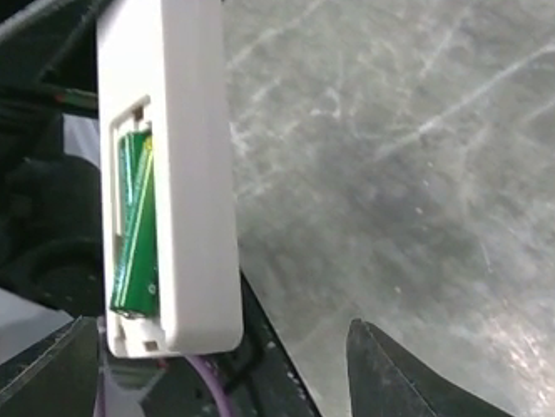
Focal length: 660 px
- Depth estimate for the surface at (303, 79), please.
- 17.9 inches
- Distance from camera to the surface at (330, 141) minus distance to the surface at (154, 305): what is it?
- 10.9 inches
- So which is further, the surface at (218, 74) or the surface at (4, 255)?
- the surface at (4, 255)
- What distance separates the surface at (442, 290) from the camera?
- 13.4 inches
